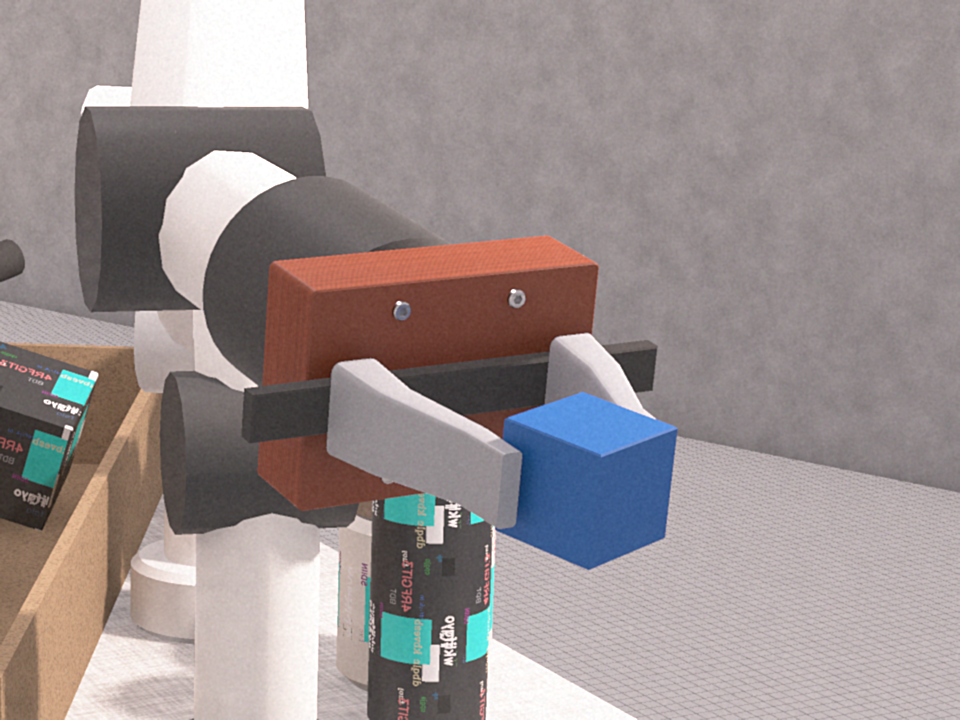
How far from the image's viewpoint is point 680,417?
4.711 meters

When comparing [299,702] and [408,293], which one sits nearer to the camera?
[408,293]

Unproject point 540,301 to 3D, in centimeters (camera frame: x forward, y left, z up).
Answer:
(69.2, -1.6, 1.5)

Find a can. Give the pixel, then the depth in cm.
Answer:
[428, 610], 113.8 cm

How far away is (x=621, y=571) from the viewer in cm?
389.1

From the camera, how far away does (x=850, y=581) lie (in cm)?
387.9

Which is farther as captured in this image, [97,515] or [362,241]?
[97,515]

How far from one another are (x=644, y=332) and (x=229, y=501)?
3.754 meters

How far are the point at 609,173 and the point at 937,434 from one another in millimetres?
769

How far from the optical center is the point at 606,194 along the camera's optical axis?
473.3cm

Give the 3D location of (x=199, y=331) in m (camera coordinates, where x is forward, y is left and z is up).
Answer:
(1.016, 0.108, 0.011)

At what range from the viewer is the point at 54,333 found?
5.409 metres

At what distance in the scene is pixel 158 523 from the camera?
1481 millimetres

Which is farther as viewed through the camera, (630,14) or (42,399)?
(630,14)

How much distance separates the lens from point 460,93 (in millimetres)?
4894

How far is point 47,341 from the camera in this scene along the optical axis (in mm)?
5330

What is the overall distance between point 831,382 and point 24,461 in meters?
3.199

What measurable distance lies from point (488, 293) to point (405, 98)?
431.9 cm
